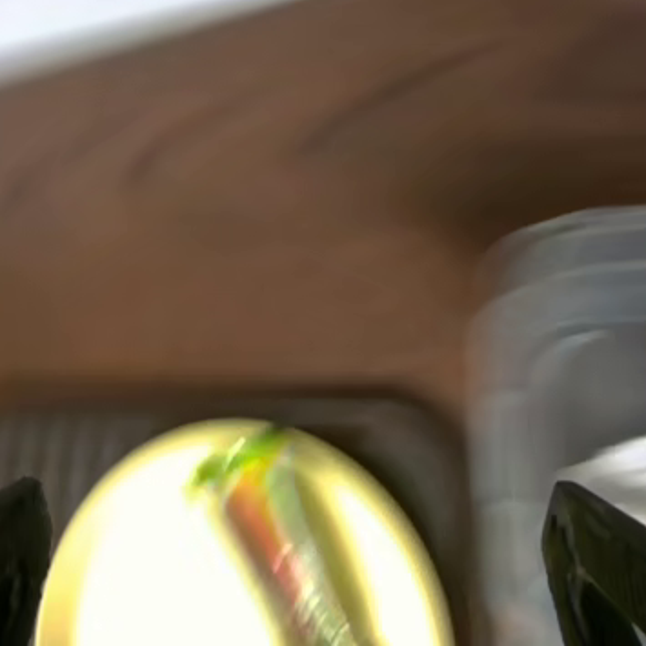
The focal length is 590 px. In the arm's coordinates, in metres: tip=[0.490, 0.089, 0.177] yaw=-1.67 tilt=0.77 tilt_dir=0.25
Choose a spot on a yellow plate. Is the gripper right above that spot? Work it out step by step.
Yellow plate: at (151, 583)
Spot straight below the gripper: (422, 505)
Offset right in the picture ≈ -0.125 m
Offset up in the picture ≈ -0.036 m
Picture right, in the arm's axes = (cos(yaw), sin(yaw)) = (cos(-1.67), sin(-1.67)) = (-0.099, -0.995)
Picture up, in the arm's axes = (-sin(yaw), cos(yaw)) = (0.995, -0.099)
Move = offset right × picture right + offset up × picture up = -0.125 × (-0.099, -0.995) + (-0.036) × (0.995, -0.099) = (-0.023, 0.128) m
New position = tip + move = (0.490, 0.089) + (-0.023, 0.128) = (0.467, 0.217) m
Distance to move = √((-0.023)² + 0.128²) = 0.130 m
Lined up (within 0.02 m)? 0.130 ≥ 0.02, so no
